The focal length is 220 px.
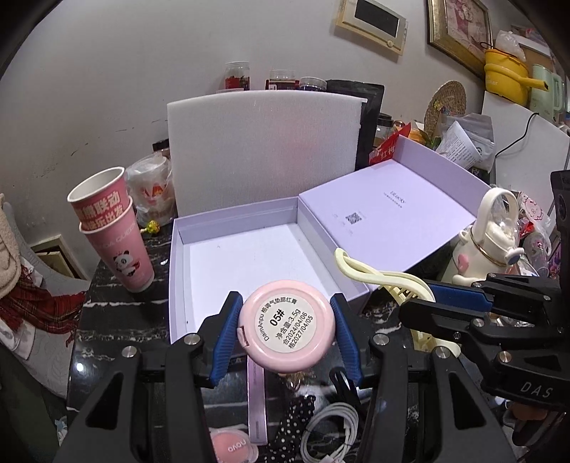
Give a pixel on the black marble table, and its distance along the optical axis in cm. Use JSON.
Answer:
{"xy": [117, 321], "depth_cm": 23.7}

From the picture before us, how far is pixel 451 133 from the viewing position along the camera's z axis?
14.61 inches

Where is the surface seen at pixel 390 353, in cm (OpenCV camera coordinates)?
(4.0, 4.2, 6.7)

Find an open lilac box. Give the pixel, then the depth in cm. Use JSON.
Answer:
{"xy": [249, 265], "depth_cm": 33.0}

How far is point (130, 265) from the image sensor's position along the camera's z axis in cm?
24.5

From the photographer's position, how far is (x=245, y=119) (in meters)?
0.316

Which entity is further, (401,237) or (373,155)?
(373,155)

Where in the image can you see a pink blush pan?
(232,445)

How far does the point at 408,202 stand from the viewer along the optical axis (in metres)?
0.300

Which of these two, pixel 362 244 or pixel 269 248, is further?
pixel 269 248

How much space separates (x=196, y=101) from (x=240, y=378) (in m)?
0.407

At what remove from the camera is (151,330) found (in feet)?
0.775

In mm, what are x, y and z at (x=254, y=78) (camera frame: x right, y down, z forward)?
(-73, -405, 431)

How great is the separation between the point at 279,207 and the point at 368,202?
0.154m

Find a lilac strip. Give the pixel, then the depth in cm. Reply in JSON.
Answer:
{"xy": [257, 402], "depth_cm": 14.6}

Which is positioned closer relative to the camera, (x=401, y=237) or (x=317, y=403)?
(x=317, y=403)

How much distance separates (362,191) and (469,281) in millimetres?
225

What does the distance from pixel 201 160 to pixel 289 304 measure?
33.1cm

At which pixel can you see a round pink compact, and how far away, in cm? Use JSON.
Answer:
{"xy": [286, 327], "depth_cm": 9.7}

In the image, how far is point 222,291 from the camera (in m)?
0.292

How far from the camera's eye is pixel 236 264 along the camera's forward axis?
331mm

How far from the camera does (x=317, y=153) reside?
0.362 m

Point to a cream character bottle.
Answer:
[487,242]
